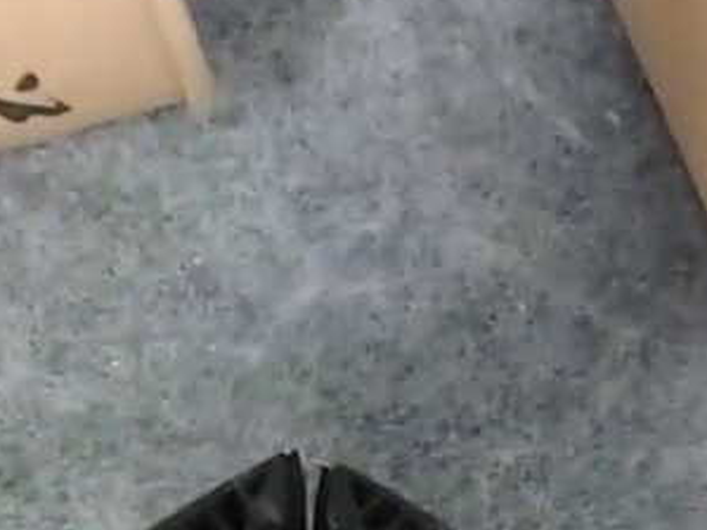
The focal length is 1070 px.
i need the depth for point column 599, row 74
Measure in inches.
Roughly 7in.
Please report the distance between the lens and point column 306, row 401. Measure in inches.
Roughly 7in.
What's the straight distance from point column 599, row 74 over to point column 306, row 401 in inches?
Roughly 3in.
